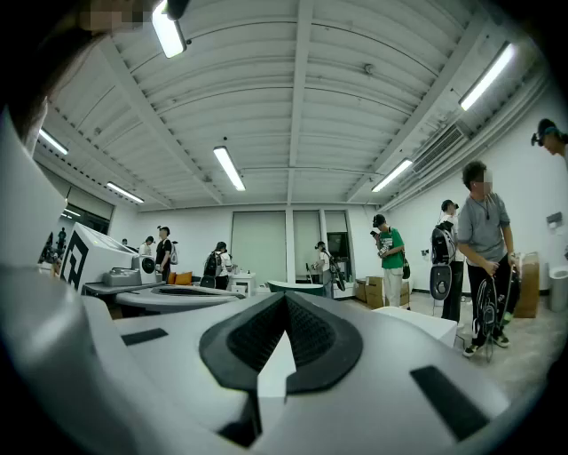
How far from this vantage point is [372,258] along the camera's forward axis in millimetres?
3574

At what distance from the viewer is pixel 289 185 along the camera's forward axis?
9.694ft

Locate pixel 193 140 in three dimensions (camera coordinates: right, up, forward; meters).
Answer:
(-1.545, 1.432, 1.751)

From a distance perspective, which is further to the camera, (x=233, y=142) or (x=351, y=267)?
(x=351, y=267)

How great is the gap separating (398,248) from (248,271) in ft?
10.749

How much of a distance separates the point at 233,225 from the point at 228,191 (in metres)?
1.021

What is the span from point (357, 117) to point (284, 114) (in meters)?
1.061

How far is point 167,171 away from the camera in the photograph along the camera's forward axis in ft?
7.734

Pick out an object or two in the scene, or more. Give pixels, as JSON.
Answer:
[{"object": "white ribbed ceiling", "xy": [302, 81]}]

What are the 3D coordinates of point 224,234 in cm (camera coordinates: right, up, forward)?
(-177.9, -22.6, 373.8)

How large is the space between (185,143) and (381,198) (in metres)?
5.351

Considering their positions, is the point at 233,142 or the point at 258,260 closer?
the point at 233,142

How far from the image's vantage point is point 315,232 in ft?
13.061

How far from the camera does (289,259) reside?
3.580 metres

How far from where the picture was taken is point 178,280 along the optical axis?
10.045 ft

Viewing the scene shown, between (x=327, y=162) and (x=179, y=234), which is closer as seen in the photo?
(x=327, y=162)

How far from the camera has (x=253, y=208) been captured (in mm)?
3964

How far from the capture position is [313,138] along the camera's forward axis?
1937 millimetres
